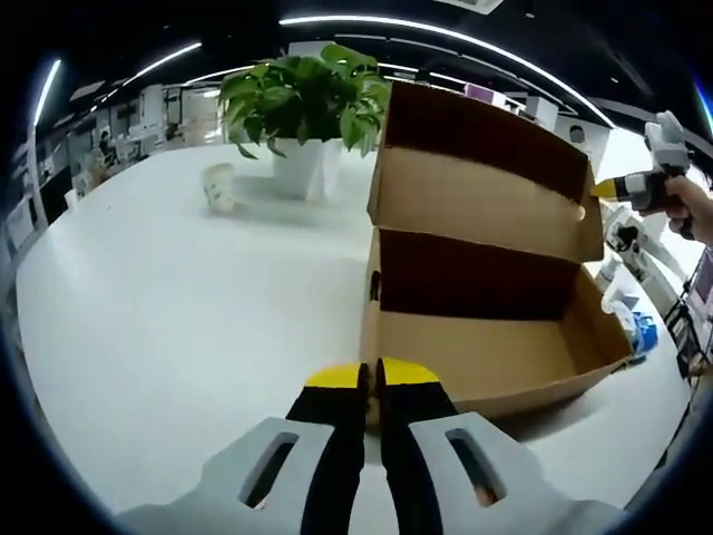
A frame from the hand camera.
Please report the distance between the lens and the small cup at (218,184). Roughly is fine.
35 cm.

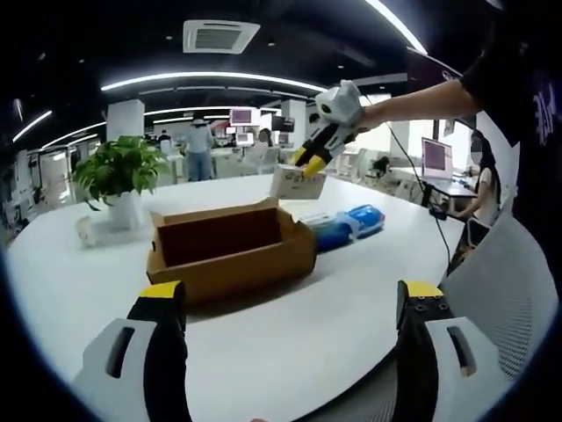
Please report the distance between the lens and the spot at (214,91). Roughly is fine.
478 cm.

